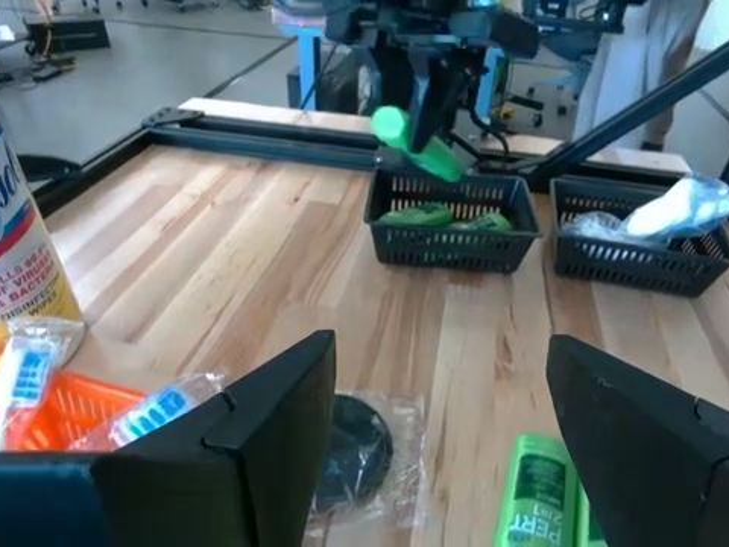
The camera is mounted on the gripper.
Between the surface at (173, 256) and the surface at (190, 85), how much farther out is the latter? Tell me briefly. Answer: With the surface at (173, 256) set to zero depth, the surface at (190, 85) sits at 283.3 centimetres.
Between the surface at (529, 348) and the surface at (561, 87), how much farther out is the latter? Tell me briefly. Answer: With the surface at (529, 348) set to zero depth, the surface at (561, 87) sits at 306.1 centimetres.
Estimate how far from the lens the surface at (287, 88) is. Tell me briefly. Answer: The z-distance from the camera to the surface at (287, 88) is 320.1 centimetres.
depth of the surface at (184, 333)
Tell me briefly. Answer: The camera sees the surface at (184, 333) at a depth of 39.0 centimetres.
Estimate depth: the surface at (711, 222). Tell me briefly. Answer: The camera is separated from the surface at (711, 222) by 41.9 centimetres.
